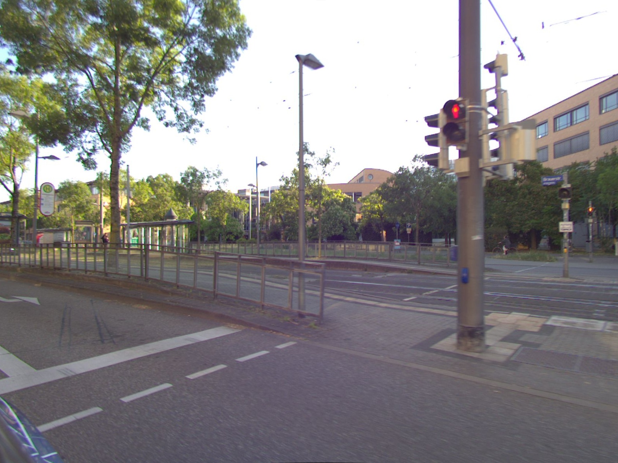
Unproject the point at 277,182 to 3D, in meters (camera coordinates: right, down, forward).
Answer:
(-2.91, -4.52, 36.61)

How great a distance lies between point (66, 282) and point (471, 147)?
12.9 metres

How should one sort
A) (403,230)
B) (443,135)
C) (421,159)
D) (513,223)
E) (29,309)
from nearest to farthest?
(443,135) < (29,309) < (421,159) < (513,223) < (403,230)

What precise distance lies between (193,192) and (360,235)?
24.1 metres

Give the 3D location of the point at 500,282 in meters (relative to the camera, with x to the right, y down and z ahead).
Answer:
(6.21, 1.61, 12.24)

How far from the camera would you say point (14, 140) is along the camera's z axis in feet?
61.0

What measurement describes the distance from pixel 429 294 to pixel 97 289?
8812mm

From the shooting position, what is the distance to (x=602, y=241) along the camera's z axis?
1691 inches

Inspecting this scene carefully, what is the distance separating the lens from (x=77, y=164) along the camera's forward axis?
14789mm

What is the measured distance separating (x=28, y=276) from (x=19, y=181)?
8.56 metres

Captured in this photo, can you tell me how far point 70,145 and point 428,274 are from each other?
1412 centimetres

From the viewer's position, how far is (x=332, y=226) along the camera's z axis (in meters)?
46.8

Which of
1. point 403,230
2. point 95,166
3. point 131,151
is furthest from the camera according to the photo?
point 403,230

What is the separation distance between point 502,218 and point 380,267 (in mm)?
23874

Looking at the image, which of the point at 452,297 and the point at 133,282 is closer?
the point at 452,297

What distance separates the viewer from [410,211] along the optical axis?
33.2m

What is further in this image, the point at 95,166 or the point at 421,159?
the point at 421,159

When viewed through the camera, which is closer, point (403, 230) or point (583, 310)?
point (583, 310)

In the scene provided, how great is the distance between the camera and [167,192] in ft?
174

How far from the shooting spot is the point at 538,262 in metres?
23.4

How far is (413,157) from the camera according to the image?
31.1 metres

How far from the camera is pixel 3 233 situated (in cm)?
2199

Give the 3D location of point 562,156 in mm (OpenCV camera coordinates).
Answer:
(33221, -9584, 49283)
